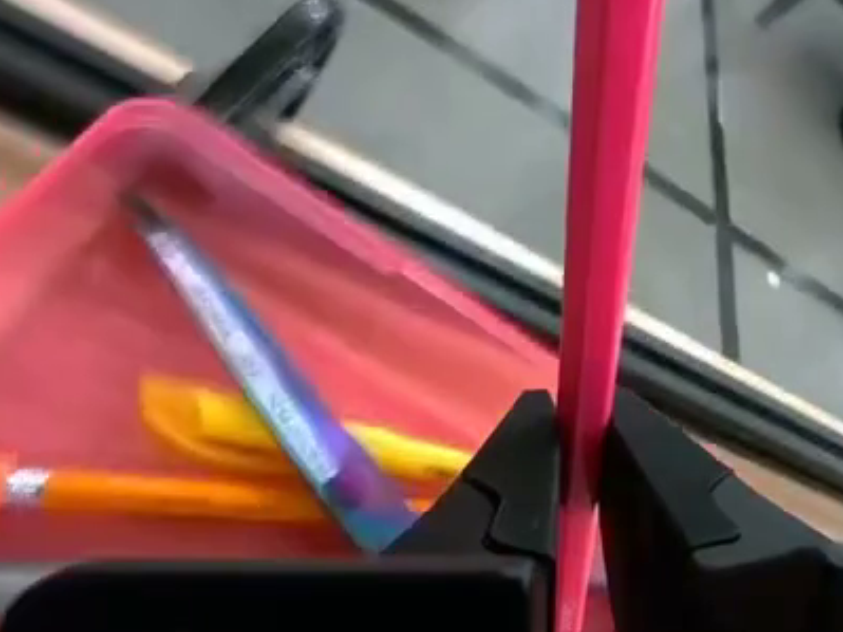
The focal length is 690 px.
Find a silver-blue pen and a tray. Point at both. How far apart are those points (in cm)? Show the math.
Silver-blue pen: at (250, 351), depth: about 16.4 cm
Tray: at (155, 153), depth: about 15.3 cm
Offset across the image: about 4.8 cm
Depth offset = 16.4 - 15.3 = 1.1 cm
Distance = sqrt(offset across the image^2 + depth offset^2) = sqrt(4.8^2 + 1.1^2) = 4.9 cm
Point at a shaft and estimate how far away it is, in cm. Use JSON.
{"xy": [582, 396], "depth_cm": 8.8}
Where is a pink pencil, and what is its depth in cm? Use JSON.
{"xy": [609, 172], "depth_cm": 7.1}
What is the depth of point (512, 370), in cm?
20.5
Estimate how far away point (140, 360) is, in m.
0.151
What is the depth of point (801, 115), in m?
2.988
